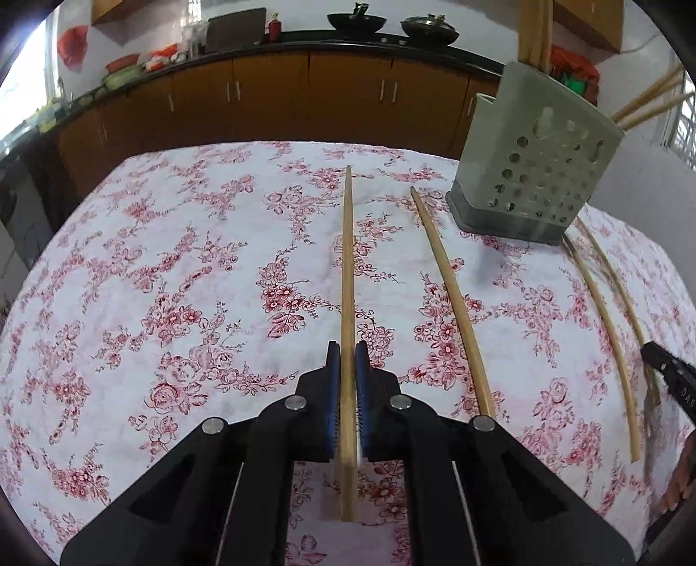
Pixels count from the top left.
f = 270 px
The holder at <535, 157> lies at roughly 14 cm from the camera.
distance from the holder at <535, 157> to point <400, 218> is roughly 12 cm
Of point <267, 180> and point <488, 333>, nearest the camera position is point <488, 333>.
Along the optical axis, point <461, 141> is offset behind point <411, 417> by 109 cm.
In this image, the depth of point <400, 218> is roughly 20 cm.
